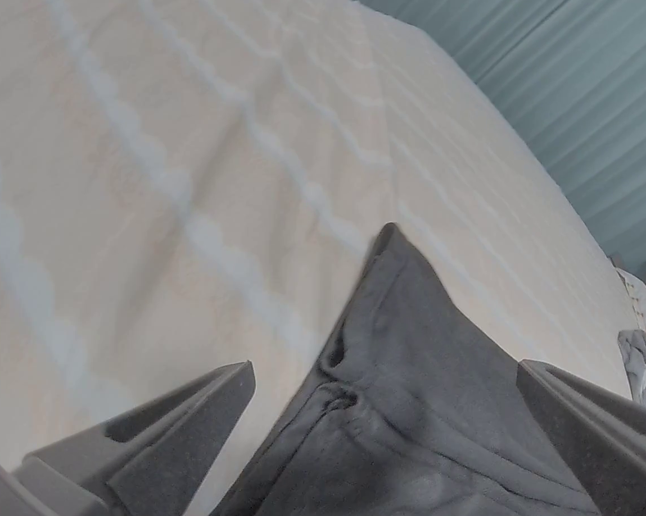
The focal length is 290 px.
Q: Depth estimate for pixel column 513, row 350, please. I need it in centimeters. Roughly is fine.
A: 23 centimeters.
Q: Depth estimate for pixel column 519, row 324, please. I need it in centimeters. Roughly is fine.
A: 25 centimeters.
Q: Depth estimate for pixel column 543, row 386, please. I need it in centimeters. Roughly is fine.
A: 7 centimeters.
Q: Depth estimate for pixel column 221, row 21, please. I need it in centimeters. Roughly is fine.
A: 22 centimeters.
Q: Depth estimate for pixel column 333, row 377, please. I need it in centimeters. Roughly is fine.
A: 13 centimeters.
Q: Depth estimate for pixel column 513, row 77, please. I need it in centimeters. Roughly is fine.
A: 105 centimeters.
